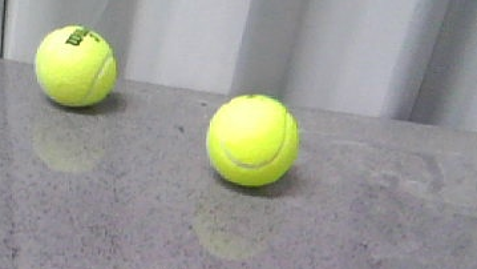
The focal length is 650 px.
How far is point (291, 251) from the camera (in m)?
0.412
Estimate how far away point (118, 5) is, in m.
0.648
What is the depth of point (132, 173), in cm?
47.3
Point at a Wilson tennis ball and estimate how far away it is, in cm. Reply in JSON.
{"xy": [75, 60], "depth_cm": 53.5}
